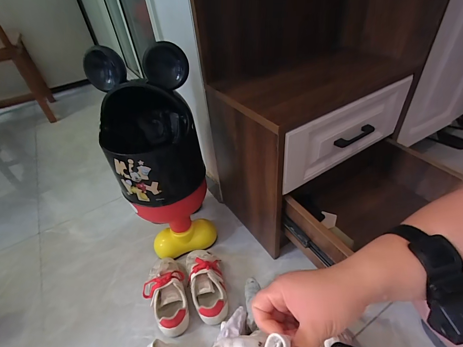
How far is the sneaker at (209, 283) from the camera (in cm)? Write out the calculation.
Edges: (200, 250), (215, 324)
Physical size parallel to the image plane: about 20.2 cm
Size in the image = sqrt((215 - 200)^2 + (324 - 250)^2) = 76 px
Focal length: about 260 px
Depth = focal length * physical size / size in the image = 260 * 20.2 / 76 = 69.1 cm
